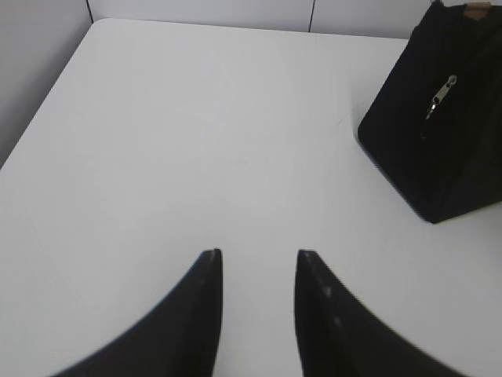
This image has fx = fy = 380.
Operator: What is the distance that the fingertips are from the bag at <439, 141>? Say it as you would aloud.
Robot: thirty-one centimetres
